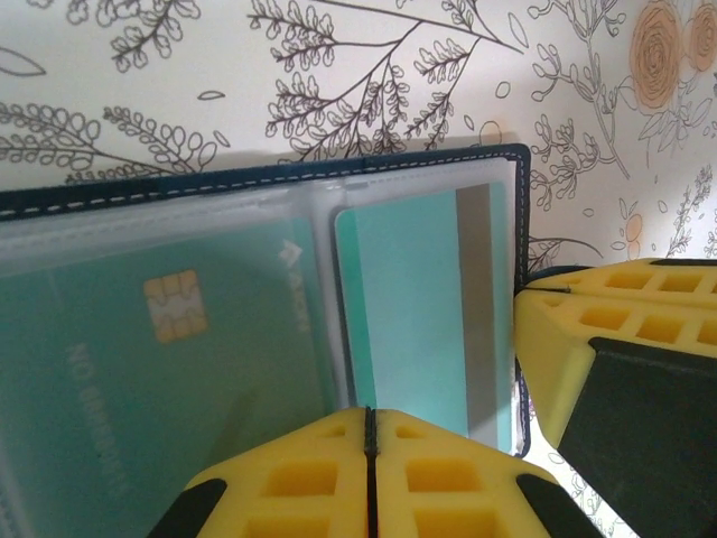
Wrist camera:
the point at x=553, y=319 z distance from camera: 10.8 centimetres
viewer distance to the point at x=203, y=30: 8.0 centimetres
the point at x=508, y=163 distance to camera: 12.4 centimetres
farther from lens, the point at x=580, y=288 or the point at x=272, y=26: The point at x=580, y=288
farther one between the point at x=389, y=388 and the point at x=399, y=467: The point at x=389, y=388
